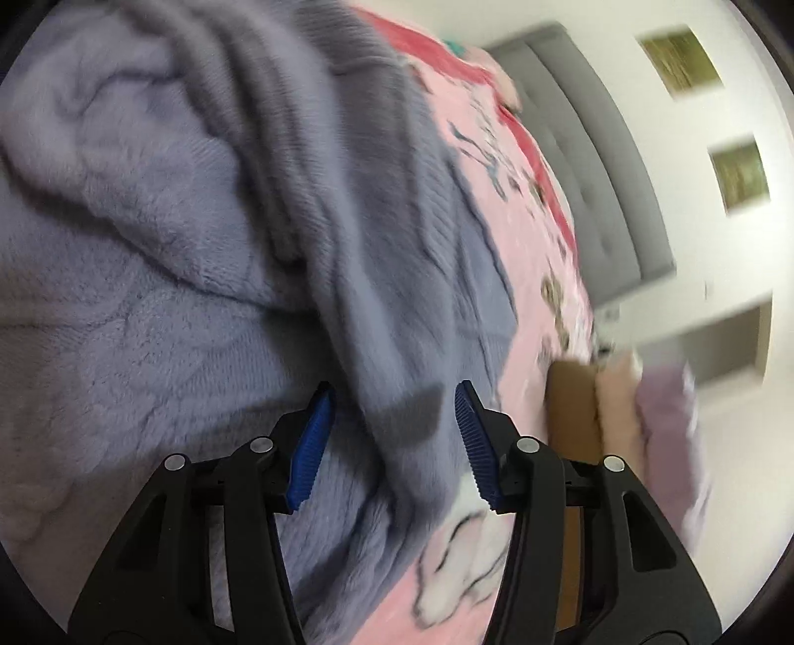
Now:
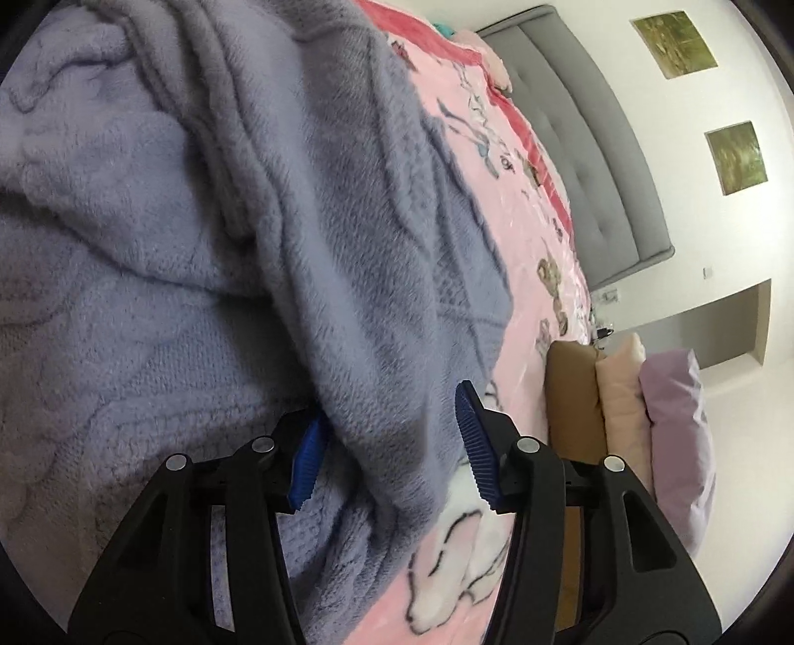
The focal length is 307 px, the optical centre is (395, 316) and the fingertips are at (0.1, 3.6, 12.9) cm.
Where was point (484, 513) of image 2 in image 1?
[485, 516]
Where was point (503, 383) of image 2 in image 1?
[507, 396]
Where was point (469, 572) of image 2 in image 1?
[472, 572]
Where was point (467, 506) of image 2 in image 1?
[470, 509]
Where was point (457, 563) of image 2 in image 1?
[461, 562]
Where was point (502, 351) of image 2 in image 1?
[507, 365]
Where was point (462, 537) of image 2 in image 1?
[465, 538]
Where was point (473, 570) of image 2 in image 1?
[475, 570]
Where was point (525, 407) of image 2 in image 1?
[526, 419]
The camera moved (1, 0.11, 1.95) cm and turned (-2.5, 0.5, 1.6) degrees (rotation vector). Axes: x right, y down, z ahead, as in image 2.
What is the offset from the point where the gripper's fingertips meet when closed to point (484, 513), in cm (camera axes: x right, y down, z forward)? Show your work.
In image 1: (485, 516)
Lens distortion: too large to triangulate
Depth ≈ 21.3 cm
Right of the camera ≈ 7.5 cm
Down from the camera ≈ 16.7 cm
From the fingertips = (right, down, depth) − fingertips = (7.5, 16.7, 21.3) − (0.1, 3.6, 12.9) = (7.4, 13.1, 8.4) cm
Between the fingers? no
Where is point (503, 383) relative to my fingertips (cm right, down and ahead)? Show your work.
In image 1: (507, 396)
Lens distortion: small
With the camera's turn undone = (507, 396) rotated by (2.5, -0.5, -1.6) degrees = (505, 379)
Disparity in y = 379 − 383 = -4 px, too small to triangulate
Depth ≈ 29.6 cm
Right of the camera ≈ 11.2 cm
Down from the camera ≈ 6.9 cm
From the fingertips = (right, down, depth) − fingertips = (11.2, 6.9, 29.6) − (0.1, 3.6, 12.9) = (11.1, 3.3, 16.7) cm
Between the fingers? no
